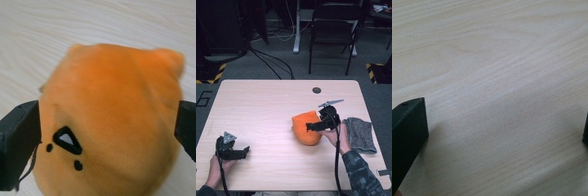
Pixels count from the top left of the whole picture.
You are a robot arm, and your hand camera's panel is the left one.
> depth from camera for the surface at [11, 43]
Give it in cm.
~29.9 cm
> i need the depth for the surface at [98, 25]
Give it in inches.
~11.0 in
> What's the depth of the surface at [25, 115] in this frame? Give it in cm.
~7.7 cm
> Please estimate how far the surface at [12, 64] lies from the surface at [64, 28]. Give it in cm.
~10.3 cm
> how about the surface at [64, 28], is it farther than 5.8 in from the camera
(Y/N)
Y
